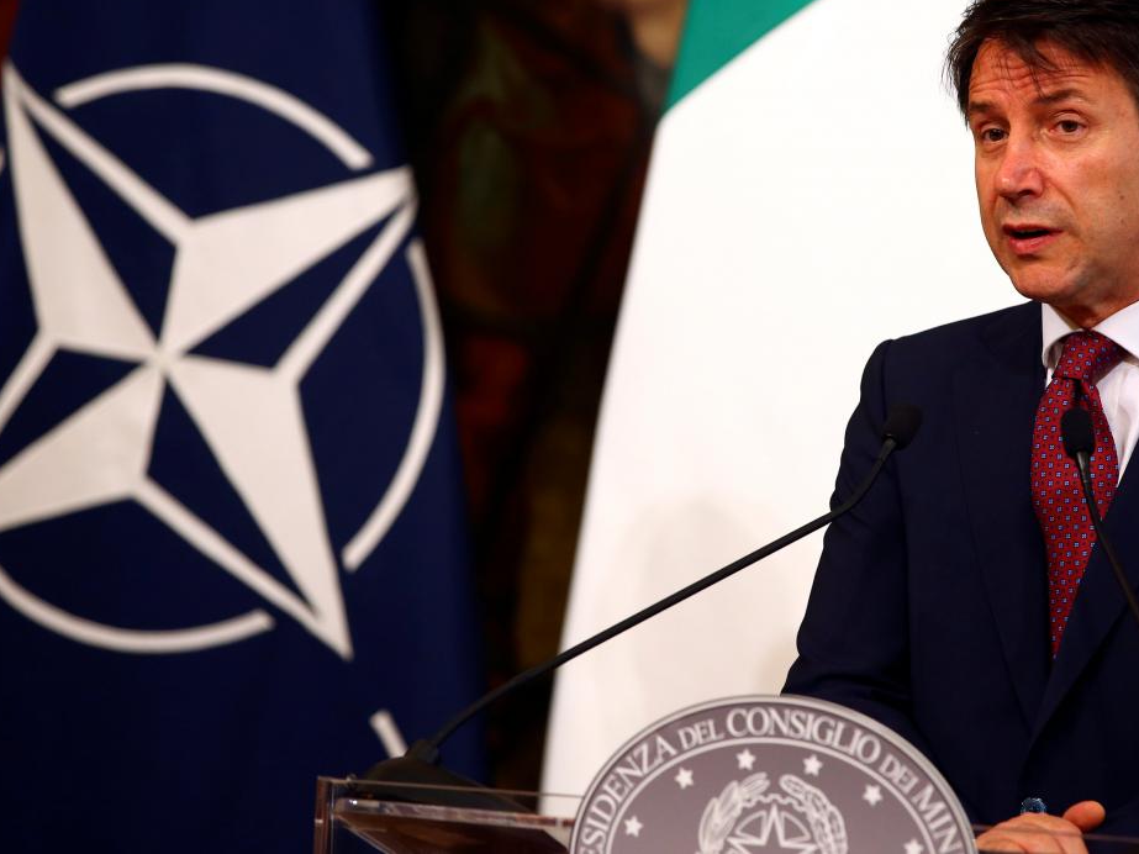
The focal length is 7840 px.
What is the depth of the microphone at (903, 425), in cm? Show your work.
Edges: (379, 794), (918, 428)
True span across the view: about 42.8 cm
Span in pixels = sqrt((918 - 379)^2 + (794 - 428)^2) = 652 px
Depth = focal length * true span / span in pixels = 7840 * 42.8 / 652 = 514.7 cm
